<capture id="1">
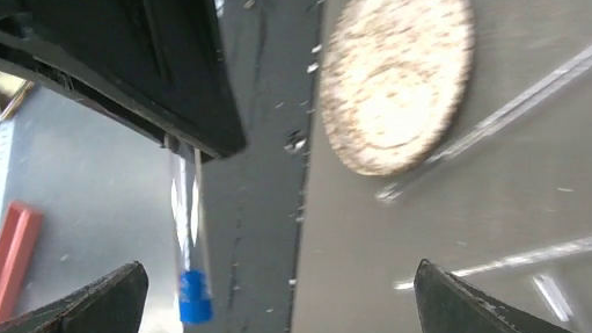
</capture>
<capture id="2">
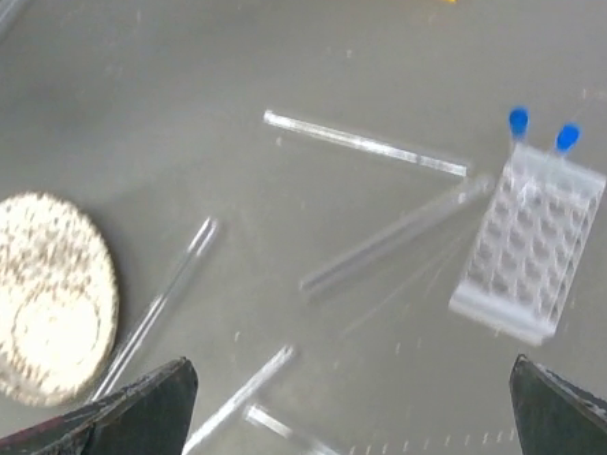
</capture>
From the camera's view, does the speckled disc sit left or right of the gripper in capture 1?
right

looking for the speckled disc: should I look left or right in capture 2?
left

